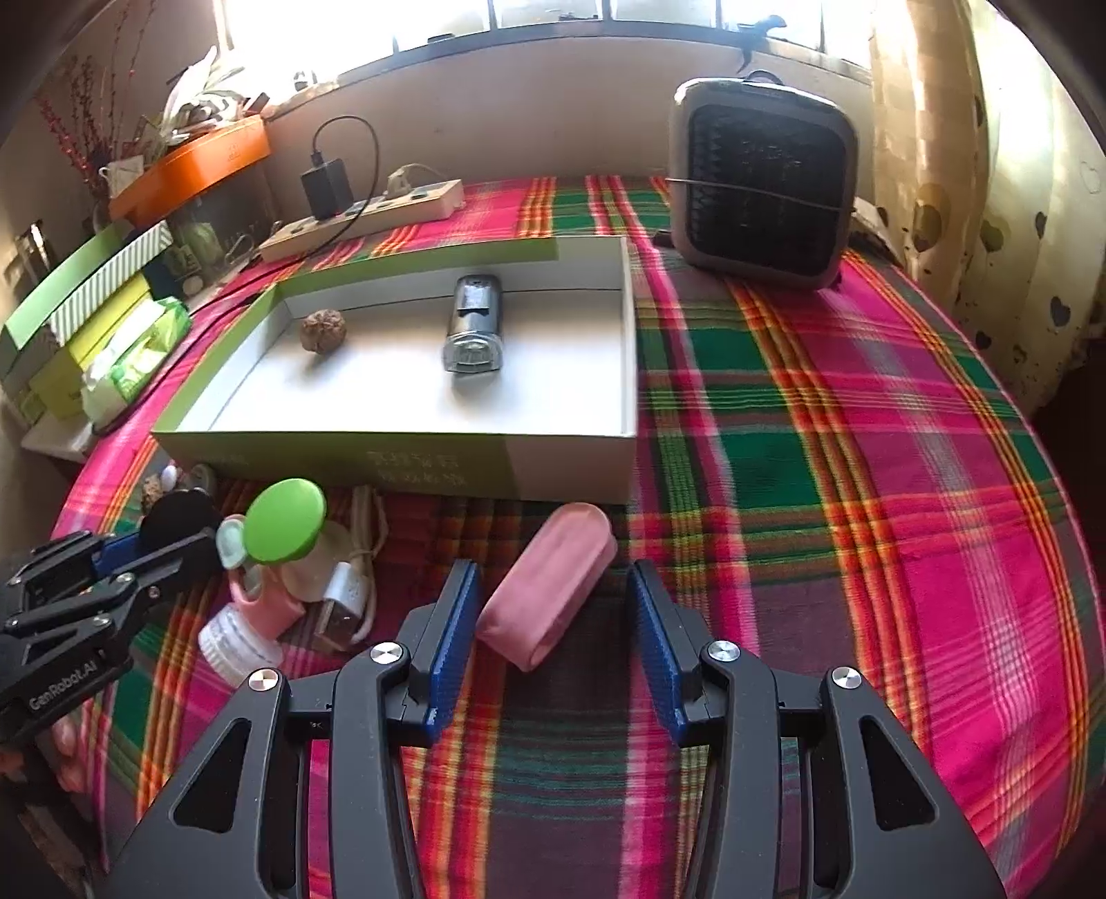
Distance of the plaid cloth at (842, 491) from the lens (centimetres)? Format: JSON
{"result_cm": 13.6}
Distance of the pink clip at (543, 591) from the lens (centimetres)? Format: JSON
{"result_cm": 10.7}
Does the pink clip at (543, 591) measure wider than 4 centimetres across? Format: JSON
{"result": false}
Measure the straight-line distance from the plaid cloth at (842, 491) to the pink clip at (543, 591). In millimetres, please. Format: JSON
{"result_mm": 120}
